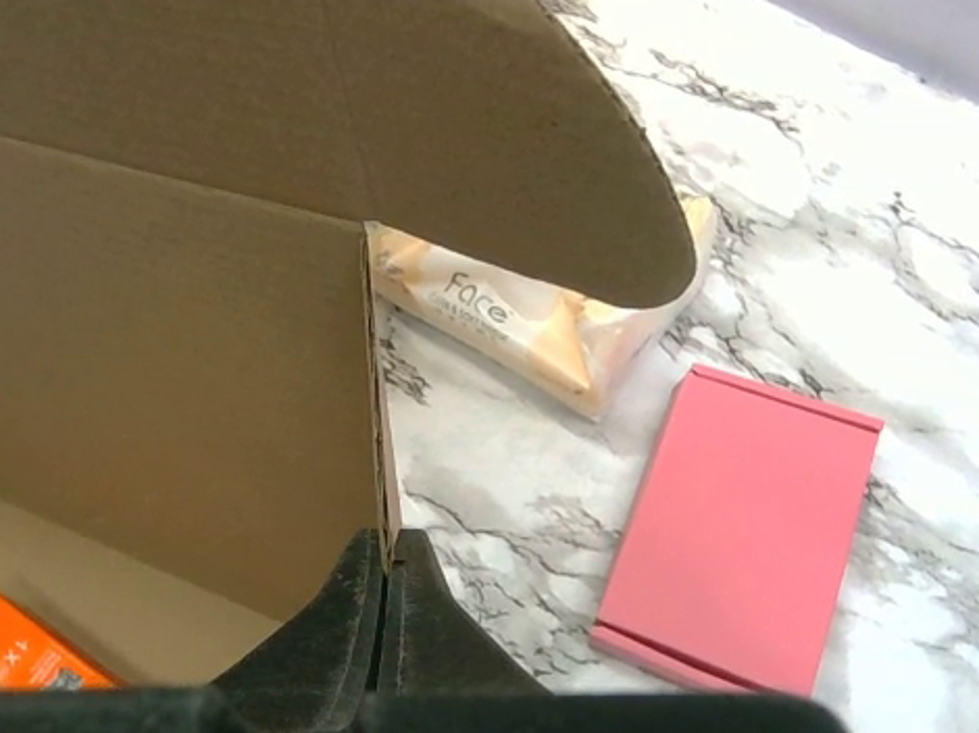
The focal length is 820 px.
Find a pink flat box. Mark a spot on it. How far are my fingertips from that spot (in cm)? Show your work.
Where the fingertips would meet: pixel (392, 550), depth: about 14.9 cm
Pink flat box: pixel (744, 532), depth: about 32.0 cm
Forward = object depth - fingertip depth = 32.0 - 14.9 = 17.1 cm
Right of the fingertips: about 13.1 cm
Down from the fingertips: about 1.6 cm
Distance = sqrt(forward^2 + right^2 + down^2) = sqrt(17.1^2 + 13.1^2 + 1.6^2) = 21.6 cm
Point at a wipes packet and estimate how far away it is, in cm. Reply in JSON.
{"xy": [505, 313], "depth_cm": 35.4}
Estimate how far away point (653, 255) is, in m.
0.114
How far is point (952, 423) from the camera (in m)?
0.356
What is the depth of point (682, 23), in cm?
48.5
